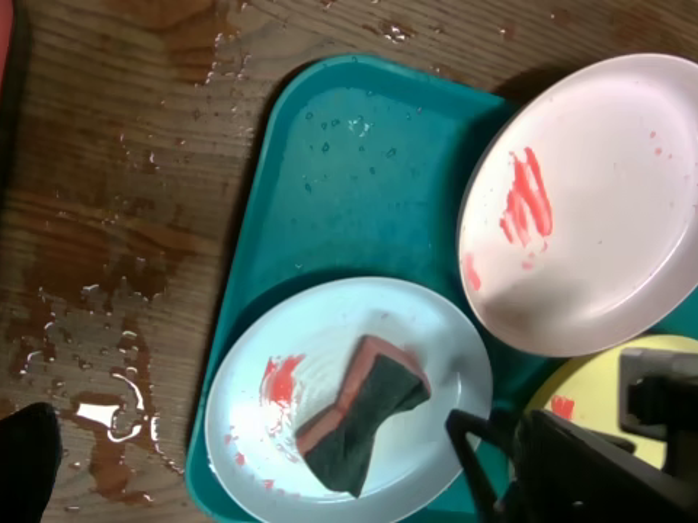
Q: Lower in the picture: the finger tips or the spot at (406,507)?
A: the spot at (406,507)
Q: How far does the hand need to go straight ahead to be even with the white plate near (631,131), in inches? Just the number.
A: 8.5
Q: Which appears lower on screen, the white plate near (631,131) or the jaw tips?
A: the jaw tips
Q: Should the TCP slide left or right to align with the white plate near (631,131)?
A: right
